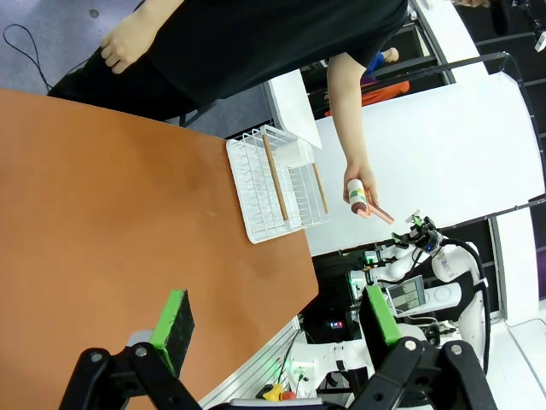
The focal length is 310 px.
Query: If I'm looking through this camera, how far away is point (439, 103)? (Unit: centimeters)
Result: 201.6 centimeters
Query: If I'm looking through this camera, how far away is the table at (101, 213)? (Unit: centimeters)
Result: 43.2 centimeters
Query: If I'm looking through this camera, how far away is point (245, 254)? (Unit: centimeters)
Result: 79.4 centimeters
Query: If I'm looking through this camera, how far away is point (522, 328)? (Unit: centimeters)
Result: 256.3 centimeters
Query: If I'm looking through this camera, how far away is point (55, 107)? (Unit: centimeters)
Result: 37.1 centimeters
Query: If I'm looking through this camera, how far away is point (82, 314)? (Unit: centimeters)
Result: 35.5 centimeters
